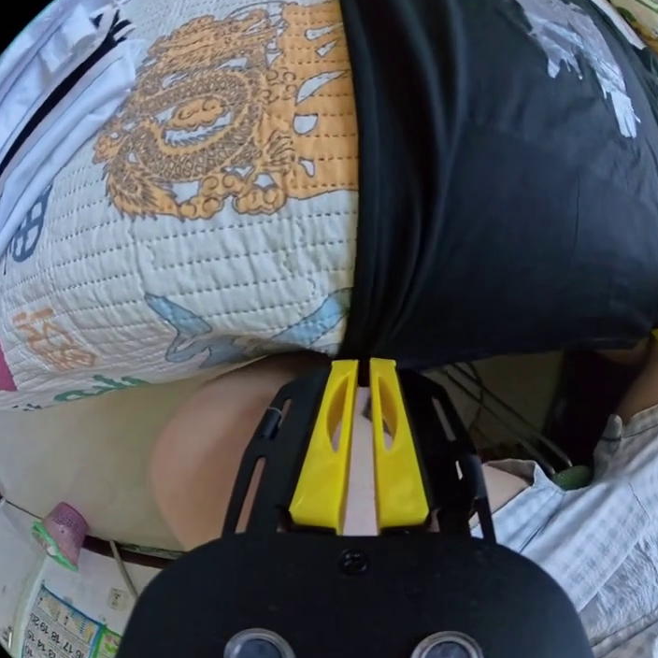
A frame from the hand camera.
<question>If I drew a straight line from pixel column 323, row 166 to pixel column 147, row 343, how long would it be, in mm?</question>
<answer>roughly 151 mm</answer>
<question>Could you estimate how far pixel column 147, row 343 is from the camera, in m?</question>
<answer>About 0.153 m from the camera.</answer>
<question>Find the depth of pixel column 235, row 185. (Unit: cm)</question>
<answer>Pixel column 235, row 185 sits about 11.8 cm away.</answer>
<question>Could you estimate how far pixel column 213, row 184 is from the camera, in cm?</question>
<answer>About 11.6 cm.</answer>
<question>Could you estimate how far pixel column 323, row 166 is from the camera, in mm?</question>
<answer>Roughly 121 mm.</answer>
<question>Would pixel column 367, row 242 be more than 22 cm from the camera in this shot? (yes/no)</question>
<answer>no</answer>
